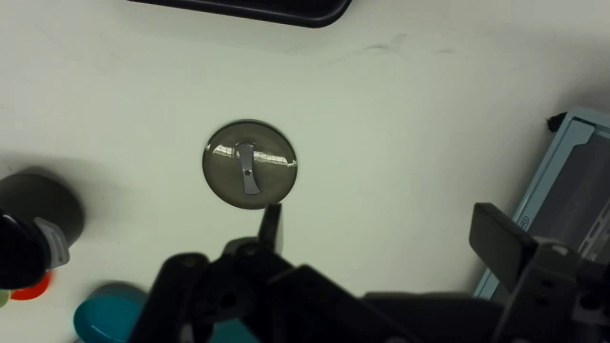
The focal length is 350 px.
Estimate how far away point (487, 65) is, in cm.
37.0
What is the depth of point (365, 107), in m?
0.389
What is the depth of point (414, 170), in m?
0.418
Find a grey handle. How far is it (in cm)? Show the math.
Position in the image: (244, 146)
Opposite edges: (244, 142), (252, 194)
Apparent span = √((252 − 244)² + (194 − 142)²) = 53 px
Real span ≈ 6.5 cm
Distance from the camera = focal length × real span ÷ apparent span = 350 × 6.5 ÷ 53 = 42.9 cm
